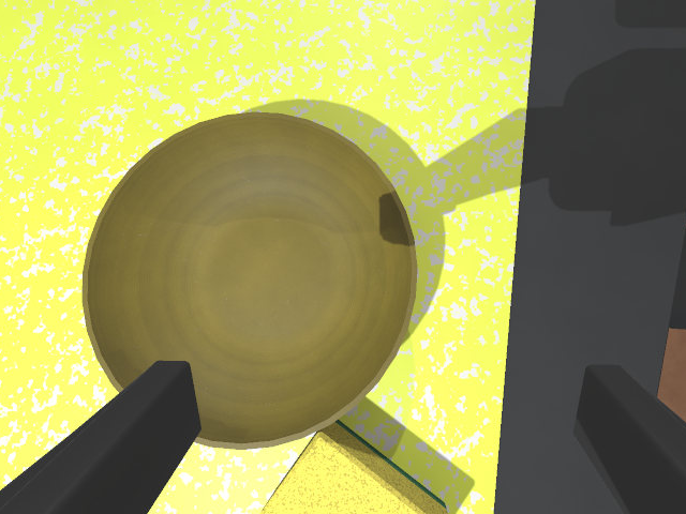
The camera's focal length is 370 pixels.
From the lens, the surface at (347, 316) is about 22.6 cm away.
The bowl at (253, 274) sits 24.2 cm from the camera.
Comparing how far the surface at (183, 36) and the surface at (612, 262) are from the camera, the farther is the surface at (183, 36).
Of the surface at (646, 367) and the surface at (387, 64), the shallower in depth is the surface at (646, 367).
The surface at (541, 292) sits 22.0 cm from the camera.
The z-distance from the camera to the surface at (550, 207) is 22.7 cm.
